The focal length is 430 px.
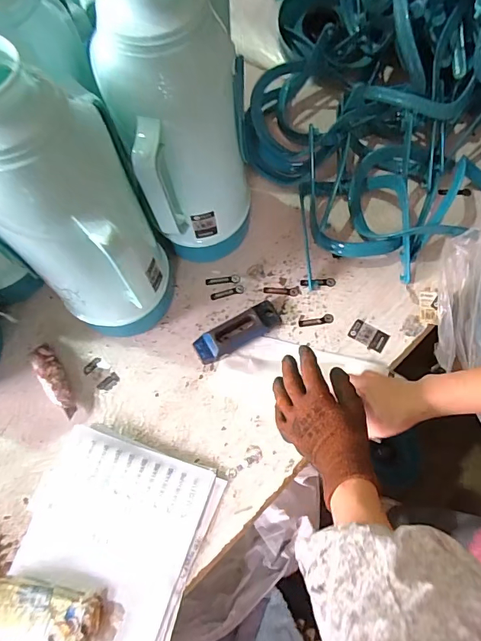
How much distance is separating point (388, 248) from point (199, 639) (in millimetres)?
667

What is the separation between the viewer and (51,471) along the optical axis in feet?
1.945

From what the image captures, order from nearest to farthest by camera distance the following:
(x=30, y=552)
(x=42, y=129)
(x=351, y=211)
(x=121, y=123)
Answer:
(x=42, y=129) < (x=121, y=123) < (x=30, y=552) < (x=351, y=211)

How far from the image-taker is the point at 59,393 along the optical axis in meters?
0.613

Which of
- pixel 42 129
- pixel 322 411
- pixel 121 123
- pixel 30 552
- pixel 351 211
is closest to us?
pixel 42 129

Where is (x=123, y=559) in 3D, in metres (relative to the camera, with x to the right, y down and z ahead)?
(-0.144, 0.294, 0.524)

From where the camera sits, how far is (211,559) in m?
0.524

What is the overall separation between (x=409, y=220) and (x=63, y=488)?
0.669m

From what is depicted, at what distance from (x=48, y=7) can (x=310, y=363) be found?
0.476m

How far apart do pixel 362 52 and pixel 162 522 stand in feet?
2.788

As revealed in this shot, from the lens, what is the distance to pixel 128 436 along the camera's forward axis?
600 millimetres

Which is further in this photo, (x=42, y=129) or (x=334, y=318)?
(x=334, y=318)

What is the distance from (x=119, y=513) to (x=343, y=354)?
0.373 m

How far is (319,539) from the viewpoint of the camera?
331 mm

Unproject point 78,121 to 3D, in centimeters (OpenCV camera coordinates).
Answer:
(-15.0, -18.4, 40.6)

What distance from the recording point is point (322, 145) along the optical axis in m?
0.689

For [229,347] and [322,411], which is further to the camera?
[229,347]

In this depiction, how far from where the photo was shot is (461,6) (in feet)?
2.112

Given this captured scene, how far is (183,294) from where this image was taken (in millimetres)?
685

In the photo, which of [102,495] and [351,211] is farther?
[351,211]

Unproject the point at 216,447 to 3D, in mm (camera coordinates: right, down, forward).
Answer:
(-32, 175, 585)

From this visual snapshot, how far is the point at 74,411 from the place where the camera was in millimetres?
613

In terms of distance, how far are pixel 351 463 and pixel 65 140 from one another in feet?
1.286
